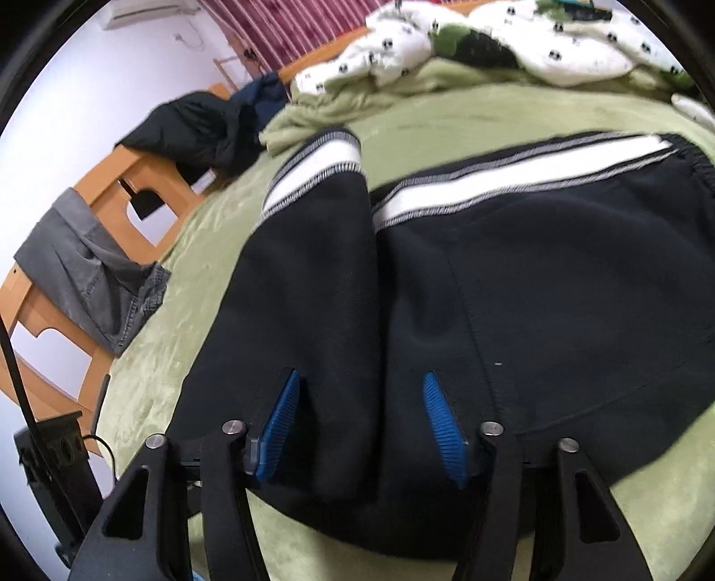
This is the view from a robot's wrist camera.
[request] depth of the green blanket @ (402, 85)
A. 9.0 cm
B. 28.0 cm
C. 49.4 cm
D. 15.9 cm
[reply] C. 49.4 cm
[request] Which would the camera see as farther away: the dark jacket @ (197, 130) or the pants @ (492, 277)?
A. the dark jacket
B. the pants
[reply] A. the dark jacket
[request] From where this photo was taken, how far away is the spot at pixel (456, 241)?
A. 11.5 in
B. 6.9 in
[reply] B. 6.9 in
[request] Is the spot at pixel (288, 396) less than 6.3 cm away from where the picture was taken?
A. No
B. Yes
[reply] A. No
